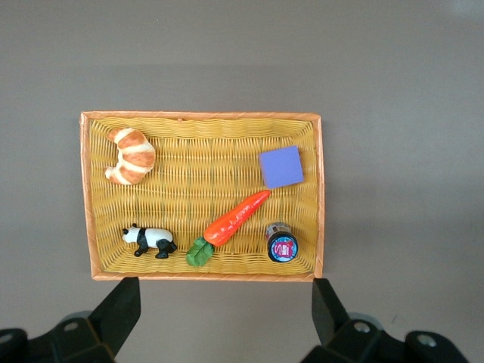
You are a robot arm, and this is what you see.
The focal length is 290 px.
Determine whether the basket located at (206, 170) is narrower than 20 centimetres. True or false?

false

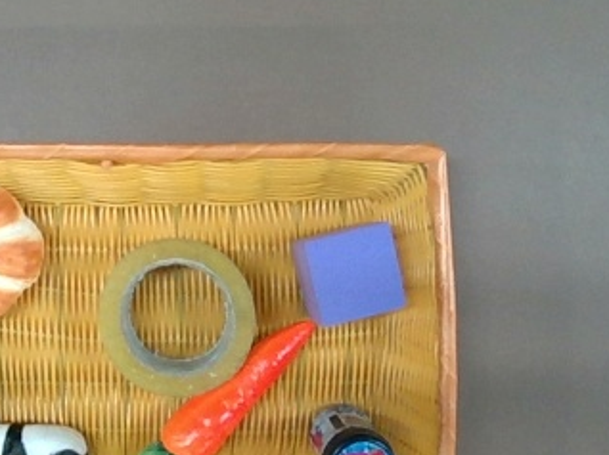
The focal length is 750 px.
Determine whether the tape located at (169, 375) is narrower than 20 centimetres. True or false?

true

